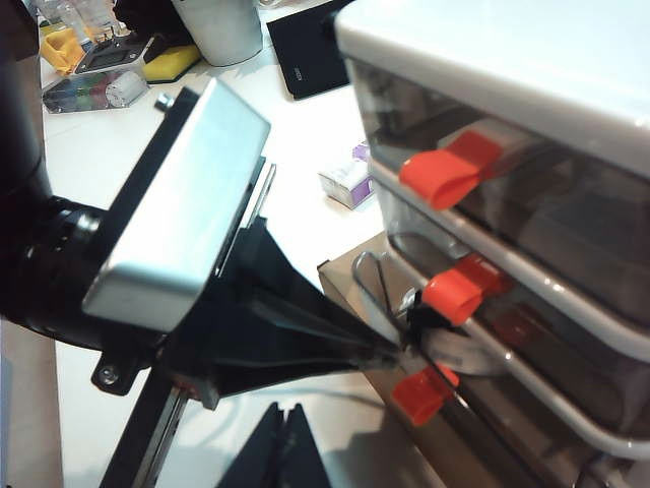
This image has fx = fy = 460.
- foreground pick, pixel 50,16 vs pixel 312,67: Pixel 312,67.
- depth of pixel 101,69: 35.7 inches.
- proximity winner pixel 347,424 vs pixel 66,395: Pixel 347,424.
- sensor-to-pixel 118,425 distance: 13.9 inches.
